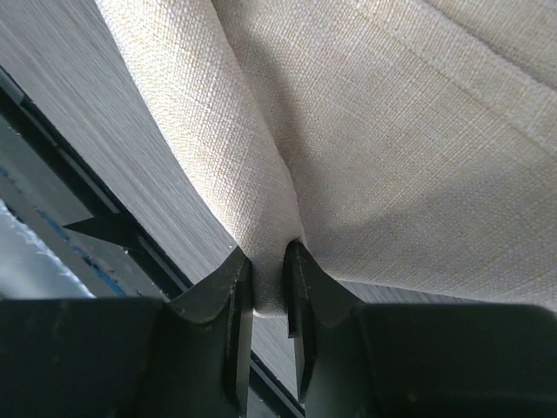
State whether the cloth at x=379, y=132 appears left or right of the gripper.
right

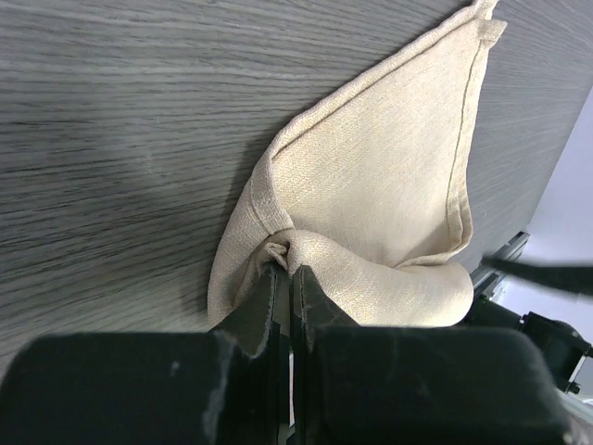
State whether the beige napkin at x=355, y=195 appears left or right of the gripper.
right

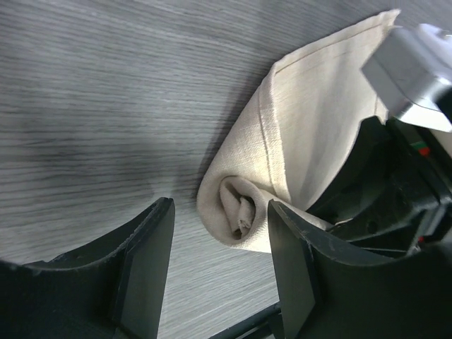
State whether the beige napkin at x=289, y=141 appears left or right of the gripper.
right

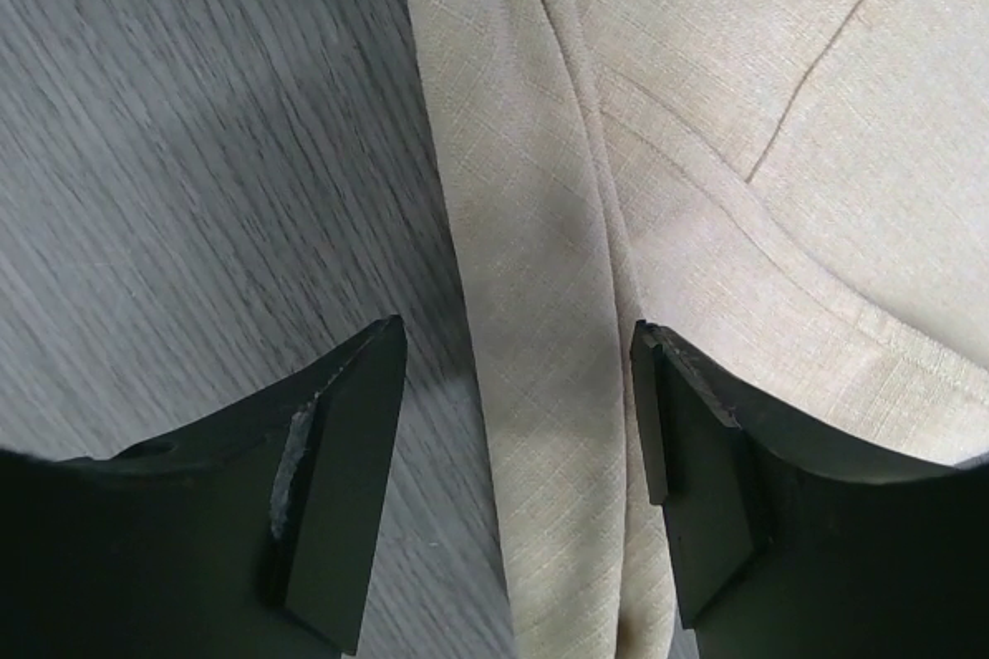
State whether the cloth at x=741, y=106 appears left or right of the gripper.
right

